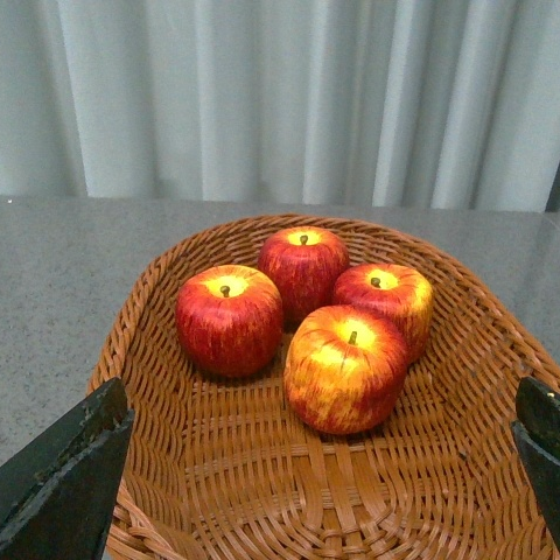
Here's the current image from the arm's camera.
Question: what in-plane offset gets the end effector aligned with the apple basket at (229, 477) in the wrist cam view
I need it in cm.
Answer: Left: 3.1 centimetres, then down: 14.0 centimetres.

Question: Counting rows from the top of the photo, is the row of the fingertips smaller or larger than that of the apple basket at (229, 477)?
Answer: Smaller.

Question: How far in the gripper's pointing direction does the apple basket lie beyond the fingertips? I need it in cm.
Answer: 8.4 centimetres.

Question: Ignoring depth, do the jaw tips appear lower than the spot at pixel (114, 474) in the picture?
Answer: No.

